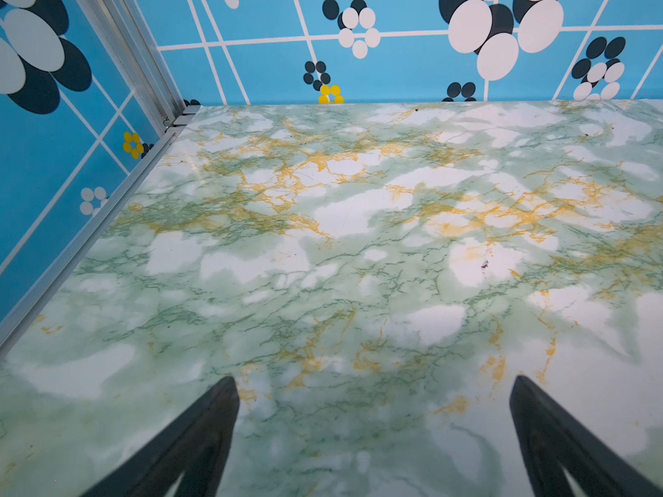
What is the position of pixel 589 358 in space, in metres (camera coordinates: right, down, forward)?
(0.158, 0.064, 0.153)

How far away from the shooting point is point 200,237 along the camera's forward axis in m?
0.26

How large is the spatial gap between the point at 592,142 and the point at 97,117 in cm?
57.0

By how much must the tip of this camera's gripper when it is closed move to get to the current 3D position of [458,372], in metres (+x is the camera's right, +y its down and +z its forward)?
(0.063, 0.025, 0.066)

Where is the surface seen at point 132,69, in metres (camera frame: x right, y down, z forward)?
(-0.253, -0.218, 0.389)

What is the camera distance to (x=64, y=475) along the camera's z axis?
0.555ft

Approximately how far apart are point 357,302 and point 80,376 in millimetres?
172

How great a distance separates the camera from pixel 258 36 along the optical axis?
36.9 cm

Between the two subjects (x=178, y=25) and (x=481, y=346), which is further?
(x=178, y=25)

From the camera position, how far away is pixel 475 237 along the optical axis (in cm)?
21.6

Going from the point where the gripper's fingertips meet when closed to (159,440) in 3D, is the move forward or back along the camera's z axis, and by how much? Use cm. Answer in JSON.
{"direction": "back", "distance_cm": 2.4}

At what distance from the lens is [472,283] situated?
193 millimetres

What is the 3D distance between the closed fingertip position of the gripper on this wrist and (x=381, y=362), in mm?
81

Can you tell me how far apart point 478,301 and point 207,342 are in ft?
0.60

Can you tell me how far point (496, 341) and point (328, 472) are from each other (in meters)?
0.12

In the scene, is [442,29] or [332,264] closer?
[332,264]

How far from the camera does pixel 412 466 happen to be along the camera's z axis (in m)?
0.14

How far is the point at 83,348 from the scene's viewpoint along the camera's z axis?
8.24 inches

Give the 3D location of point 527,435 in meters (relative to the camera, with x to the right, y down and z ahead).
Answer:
(0.060, 0.054, 0.080)

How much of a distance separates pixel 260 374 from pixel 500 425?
139 mm

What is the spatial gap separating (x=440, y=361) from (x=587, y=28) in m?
0.45

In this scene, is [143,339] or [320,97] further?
[320,97]

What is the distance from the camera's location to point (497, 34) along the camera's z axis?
32.3 cm

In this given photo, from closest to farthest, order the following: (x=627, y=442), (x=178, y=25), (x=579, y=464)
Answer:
1. (x=579, y=464)
2. (x=627, y=442)
3. (x=178, y=25)

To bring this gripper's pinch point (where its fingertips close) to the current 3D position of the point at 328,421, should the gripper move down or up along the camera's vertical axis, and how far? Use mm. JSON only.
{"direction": "down", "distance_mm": 44}

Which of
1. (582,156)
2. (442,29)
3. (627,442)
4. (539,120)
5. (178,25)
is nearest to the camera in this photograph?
(627,442)

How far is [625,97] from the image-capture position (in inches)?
13.68
